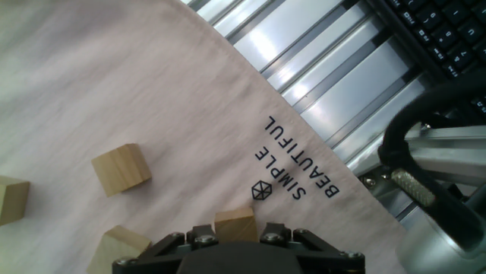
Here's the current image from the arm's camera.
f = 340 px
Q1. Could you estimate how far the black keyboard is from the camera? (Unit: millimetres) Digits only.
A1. 268

